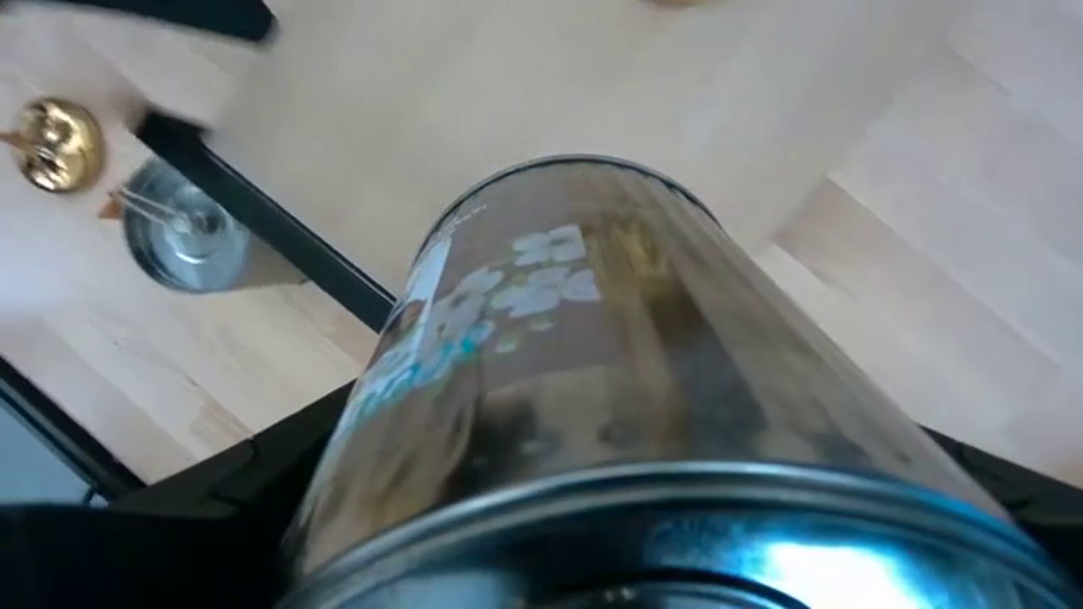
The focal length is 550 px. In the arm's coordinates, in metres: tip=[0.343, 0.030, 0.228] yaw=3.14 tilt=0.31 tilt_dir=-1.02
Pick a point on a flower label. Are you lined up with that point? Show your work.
Flower label: pixel (528, 307)
Spot straight below the gripper: (591, 393)
Offset right in the image ≈ -0.005 m
Offset up in the image ≈ 0.021 m
Image right, in the arm's axes = (cos(yaw), sin(yaw)) = (cos(3.14), sin(3.14)) = (-1.000, 0.002)
Image up, in the arm's axes = (-sin(yaw), cos(yaw)) = (-0.002, -1.000)
Move = offset right · image right + offset up · image up = -0.005 · (-1.000, 0.002) + 0.021 · (-0.002, -1.000) = (0.005, -0.021) m
Target = tip + move = (0.343, 0.030) + (0.005, -0.021) = (0.348, 0.009) m
Length of the move = √(0.005² + (-0.021)²) = 0.022 m
Lined up (within 0.02 m)? 0.022 ≥ 0.02, so no
